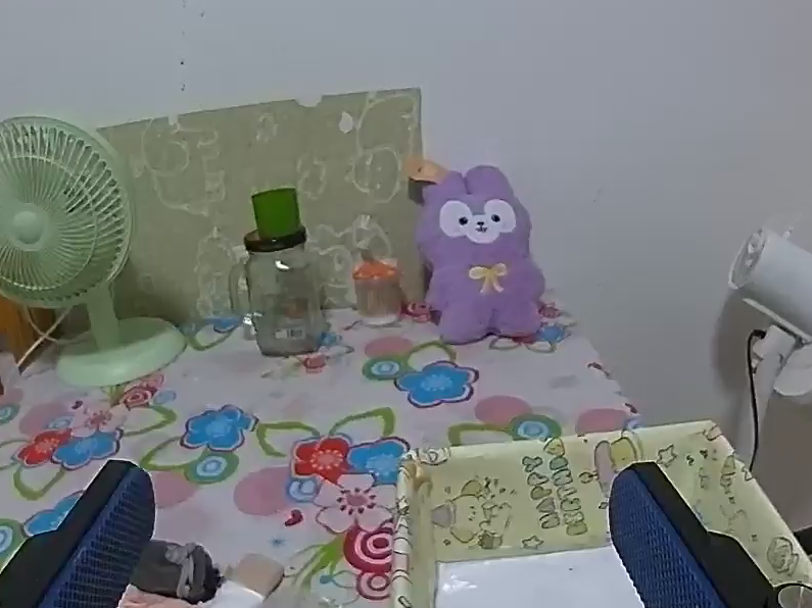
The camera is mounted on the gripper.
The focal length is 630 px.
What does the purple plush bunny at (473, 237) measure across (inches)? I'd put it at 4.7 inches.
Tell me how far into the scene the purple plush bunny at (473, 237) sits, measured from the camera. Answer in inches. Looks like 28.1 inches.
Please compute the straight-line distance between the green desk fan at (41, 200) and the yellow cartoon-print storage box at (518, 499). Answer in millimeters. Just about 523 millimeters.
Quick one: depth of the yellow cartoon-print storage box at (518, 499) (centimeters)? 35.6 centimeters from the camera.
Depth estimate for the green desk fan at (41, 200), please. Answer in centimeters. The depth is 56.7 centimeters.
